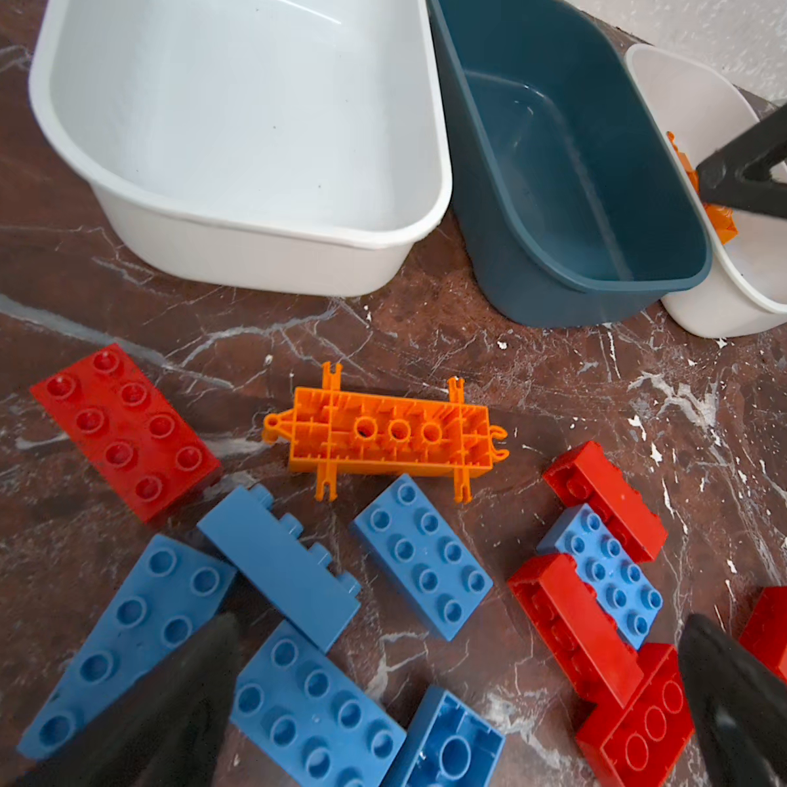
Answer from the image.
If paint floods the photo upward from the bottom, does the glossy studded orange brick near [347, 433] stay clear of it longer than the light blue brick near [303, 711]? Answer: yes
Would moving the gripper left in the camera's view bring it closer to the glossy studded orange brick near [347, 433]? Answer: yes
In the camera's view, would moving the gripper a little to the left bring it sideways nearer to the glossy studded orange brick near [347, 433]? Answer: yes
